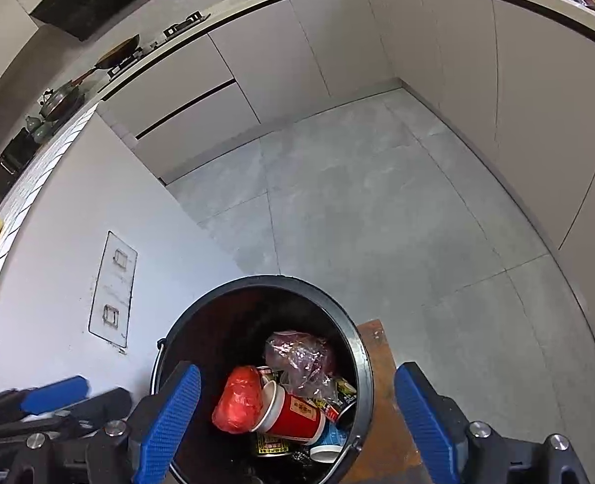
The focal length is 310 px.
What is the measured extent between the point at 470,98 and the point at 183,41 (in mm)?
1335

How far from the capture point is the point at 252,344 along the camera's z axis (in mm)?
387

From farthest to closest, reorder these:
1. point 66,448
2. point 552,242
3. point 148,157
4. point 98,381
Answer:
point 148,157 > point 552,242 > point 98,381 > point 66,448

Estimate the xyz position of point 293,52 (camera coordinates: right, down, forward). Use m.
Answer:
(-0.016, -1.018, 1.407)

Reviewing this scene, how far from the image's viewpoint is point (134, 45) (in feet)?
4.517

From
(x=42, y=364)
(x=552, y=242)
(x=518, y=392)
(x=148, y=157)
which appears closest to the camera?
(x=42, y=364)

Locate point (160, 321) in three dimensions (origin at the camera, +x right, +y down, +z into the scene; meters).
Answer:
(-0.246, 0.136, 0.491)

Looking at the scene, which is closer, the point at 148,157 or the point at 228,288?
the point at 228,288

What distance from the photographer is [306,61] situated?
1461mm

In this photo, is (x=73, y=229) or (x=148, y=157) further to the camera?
(x=148, y=157)

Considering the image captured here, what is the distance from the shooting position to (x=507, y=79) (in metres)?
0.647

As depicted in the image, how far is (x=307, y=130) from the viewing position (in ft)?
5.513

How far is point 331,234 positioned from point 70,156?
0.958 metres

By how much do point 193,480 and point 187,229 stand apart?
1.956ft

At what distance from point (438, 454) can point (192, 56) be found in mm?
1714

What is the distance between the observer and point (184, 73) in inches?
53.90

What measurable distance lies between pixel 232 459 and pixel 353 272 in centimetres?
82.7

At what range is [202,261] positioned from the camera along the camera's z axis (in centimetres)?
73.9

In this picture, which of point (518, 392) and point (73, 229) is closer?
point (73, 229)

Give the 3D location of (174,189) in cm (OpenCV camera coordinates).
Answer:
(-79.4, -36.0, 185.4)

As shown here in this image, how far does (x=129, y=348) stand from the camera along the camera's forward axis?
0.394 metres

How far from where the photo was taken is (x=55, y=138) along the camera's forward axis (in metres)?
1.431

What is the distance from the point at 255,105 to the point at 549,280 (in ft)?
5.403
